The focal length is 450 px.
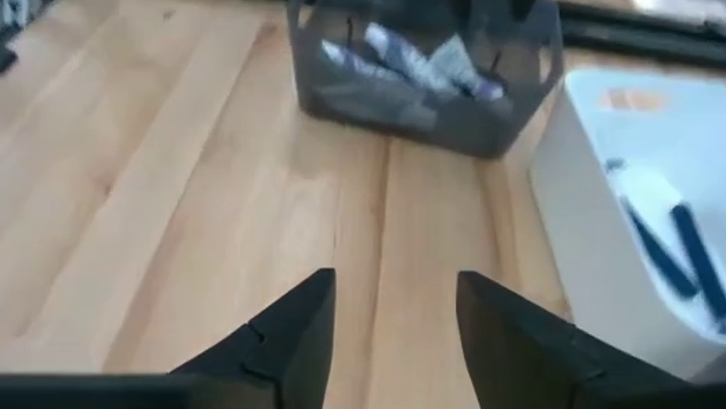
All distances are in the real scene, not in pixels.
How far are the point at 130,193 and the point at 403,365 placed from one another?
0.685ft

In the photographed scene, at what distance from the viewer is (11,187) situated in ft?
0.957

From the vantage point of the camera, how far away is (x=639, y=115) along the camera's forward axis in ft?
1.086

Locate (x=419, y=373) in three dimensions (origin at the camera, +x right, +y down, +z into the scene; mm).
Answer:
(31, 93, 245)

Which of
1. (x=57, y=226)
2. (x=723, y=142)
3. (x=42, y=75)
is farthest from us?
(x=42, y=75)

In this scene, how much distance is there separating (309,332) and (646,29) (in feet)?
1.913

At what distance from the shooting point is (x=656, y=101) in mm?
323

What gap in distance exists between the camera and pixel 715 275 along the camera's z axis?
289 mm

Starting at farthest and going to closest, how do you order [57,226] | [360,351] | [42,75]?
[42,75], [57,226], [360,351]

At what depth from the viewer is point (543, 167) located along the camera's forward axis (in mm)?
324

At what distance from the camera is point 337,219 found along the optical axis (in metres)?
0.306

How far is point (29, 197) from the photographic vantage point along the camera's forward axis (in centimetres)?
28.8

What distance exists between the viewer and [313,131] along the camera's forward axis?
1.177ft

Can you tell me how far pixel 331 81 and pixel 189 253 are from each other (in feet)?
0.515

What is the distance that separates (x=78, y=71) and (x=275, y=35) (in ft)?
0.571

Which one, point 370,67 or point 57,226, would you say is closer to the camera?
point 57,226

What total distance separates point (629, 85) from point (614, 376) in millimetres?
323

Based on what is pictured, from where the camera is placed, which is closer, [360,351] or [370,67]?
[360,351]

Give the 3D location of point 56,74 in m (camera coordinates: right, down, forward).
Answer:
(-0.252, -0.107, 0.367)

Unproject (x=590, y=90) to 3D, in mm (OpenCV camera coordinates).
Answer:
(167, -83, 326)

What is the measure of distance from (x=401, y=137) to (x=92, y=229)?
0.743ft

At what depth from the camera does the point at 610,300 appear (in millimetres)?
239

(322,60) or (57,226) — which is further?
(322,60)
